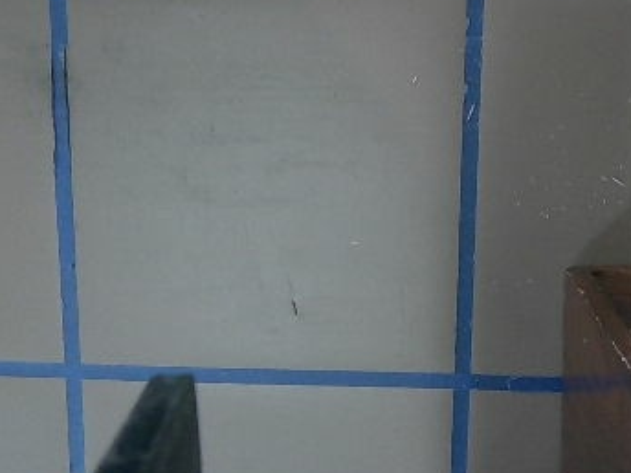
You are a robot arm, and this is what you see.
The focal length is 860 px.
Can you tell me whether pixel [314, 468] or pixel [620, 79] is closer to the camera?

Pixel [620, 79].

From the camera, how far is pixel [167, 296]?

517 millimetres.

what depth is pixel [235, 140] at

491 millimetres.

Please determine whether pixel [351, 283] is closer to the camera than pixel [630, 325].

No.

